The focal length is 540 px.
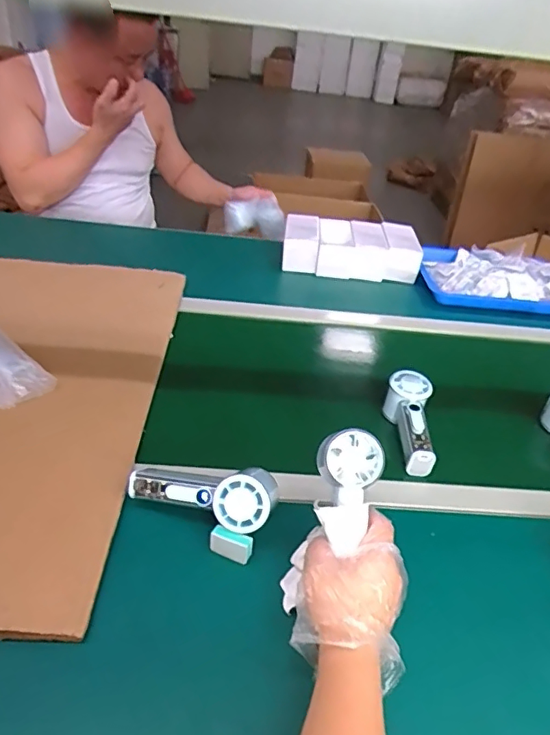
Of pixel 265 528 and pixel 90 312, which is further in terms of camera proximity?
pixel 90 312

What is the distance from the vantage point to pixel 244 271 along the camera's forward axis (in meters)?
1.14

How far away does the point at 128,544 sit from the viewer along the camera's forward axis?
0.53 m

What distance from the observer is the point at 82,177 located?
4.061 ft

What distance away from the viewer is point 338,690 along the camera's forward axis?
0.38 meters

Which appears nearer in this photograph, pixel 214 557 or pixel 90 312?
pixel 214 557

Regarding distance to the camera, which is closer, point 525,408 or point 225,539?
point 225,539

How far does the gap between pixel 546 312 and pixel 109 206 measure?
3.329ft

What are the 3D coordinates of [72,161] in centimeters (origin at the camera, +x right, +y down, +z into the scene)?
(-44.0, -44.4, 120.2)

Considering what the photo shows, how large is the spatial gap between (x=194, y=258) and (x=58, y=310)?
1.226 feet

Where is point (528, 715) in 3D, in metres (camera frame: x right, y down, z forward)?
(0.224, 0.308, 0.458)

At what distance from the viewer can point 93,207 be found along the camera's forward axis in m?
1.31

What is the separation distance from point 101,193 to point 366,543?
113.1 cm

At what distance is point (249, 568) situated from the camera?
524 millimetres

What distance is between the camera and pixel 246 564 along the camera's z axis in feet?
1.73

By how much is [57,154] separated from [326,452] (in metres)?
1.00

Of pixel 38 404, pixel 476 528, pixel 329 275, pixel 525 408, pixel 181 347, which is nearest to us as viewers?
pixel 476 528

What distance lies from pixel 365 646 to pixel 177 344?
22.83 inches

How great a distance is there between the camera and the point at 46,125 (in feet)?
3.82

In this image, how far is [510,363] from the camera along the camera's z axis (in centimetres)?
104.4

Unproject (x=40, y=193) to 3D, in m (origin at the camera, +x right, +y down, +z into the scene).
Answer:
(-0.519, -0.383, 1.221)

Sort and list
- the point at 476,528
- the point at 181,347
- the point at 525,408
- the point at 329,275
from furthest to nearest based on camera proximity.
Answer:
the point at 329,275 → the point at 181,347 → the point at 525,408 → the point at 476,528

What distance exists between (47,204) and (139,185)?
0.764 feet
